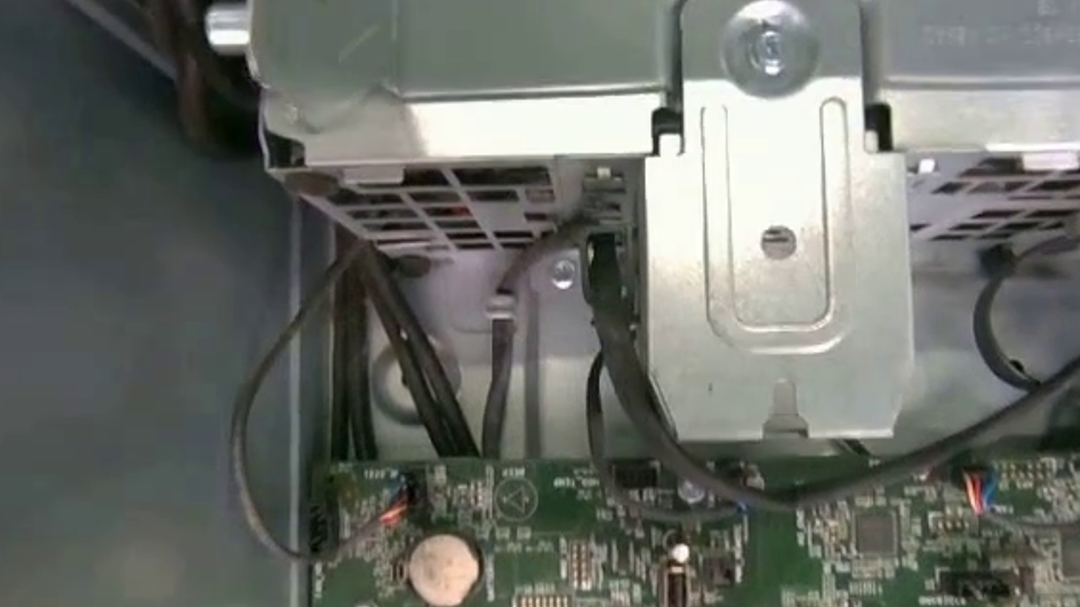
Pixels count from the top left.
Between the metal drive cage at pixel (776, 180) and the coin battery at pixel (445, 567), which is nearer the lens? Answer: the metal drive cage
